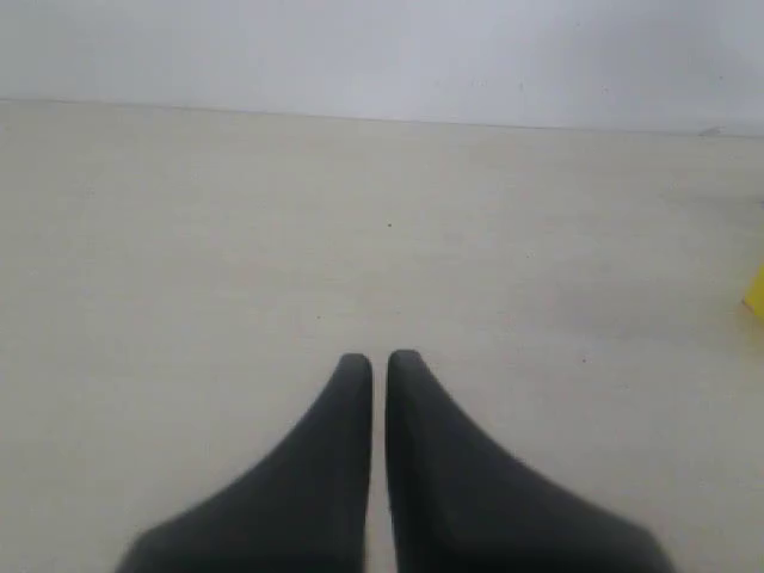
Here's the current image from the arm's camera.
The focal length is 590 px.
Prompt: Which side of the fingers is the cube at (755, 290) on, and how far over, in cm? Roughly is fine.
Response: right: 27

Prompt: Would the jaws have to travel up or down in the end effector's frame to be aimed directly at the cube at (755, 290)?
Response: down

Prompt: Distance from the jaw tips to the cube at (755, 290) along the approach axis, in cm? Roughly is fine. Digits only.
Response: 29

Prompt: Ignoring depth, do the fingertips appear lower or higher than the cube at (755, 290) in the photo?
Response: lower

